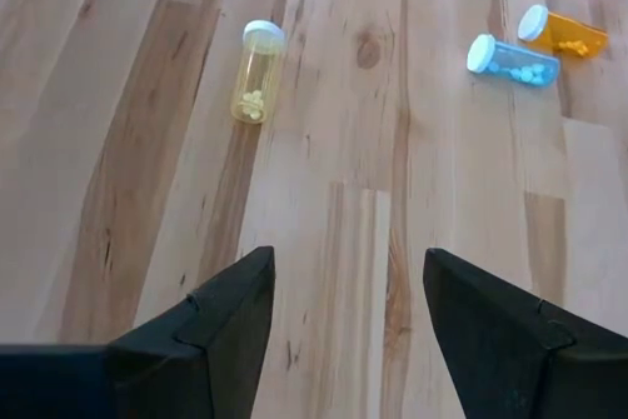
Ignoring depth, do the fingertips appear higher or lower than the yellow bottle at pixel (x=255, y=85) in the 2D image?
In the 2D image, the fingertips appear lower than the yellow bottle at pixel (x=255, y=85).
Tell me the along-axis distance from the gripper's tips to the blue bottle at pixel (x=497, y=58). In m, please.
Still 0.212 metres.
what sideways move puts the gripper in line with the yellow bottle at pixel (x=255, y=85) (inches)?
Best guess: 2.1 inches left.
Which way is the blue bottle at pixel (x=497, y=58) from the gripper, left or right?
Right!
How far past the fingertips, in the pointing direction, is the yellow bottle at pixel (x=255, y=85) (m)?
Estimated 0.179 metres.
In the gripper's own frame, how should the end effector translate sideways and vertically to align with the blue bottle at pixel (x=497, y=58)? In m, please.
The gripper should go 0.117 metres right and 0.051 metres up.
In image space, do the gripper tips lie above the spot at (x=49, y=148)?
No.
